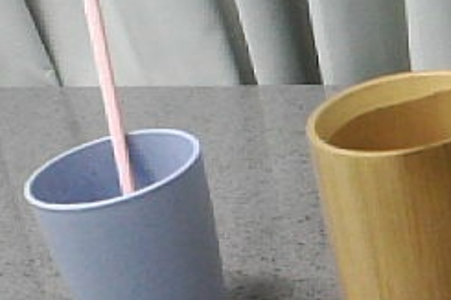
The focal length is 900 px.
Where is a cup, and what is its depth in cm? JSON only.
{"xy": [137, 256], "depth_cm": 38.5}
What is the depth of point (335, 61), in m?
0.772
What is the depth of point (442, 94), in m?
0.380
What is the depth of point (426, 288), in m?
0.337
